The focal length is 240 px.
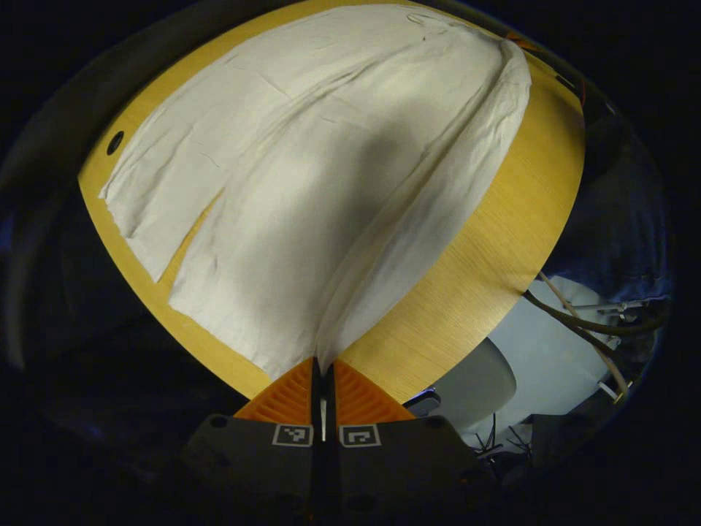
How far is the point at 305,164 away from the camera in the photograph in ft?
0.550

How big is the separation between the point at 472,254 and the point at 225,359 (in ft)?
1.005

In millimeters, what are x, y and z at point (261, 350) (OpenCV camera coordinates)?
(-96, 109, 225)

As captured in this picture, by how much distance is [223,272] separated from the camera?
210 mm

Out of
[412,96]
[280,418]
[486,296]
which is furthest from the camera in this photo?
[486,296]

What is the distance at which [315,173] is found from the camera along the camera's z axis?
0.170 meters

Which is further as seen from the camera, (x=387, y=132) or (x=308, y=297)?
(x=308, y=297)

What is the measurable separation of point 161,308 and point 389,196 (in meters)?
0.323

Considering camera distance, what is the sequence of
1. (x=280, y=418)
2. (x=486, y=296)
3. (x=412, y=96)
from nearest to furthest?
(x=280, y=418) → (x=412, y=96) → (x=486, y=296)

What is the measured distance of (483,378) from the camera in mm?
545

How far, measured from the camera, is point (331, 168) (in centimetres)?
16.8

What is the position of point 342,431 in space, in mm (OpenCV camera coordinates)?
(-1, 64, 59)

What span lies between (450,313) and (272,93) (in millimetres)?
286

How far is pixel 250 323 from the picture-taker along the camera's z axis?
0.721 feet

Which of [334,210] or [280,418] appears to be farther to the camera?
[334,210]

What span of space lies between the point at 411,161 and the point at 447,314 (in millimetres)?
153

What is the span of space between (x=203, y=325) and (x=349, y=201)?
0.231 m

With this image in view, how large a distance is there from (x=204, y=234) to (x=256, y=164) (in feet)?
0.328

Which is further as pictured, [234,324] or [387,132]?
[234,324]

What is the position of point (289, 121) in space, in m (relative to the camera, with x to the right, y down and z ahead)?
(-0.048, -0.138, 0.160)

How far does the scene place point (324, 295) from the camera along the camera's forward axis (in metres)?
0.199

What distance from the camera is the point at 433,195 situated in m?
0.152

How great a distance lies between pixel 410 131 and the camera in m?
0.157
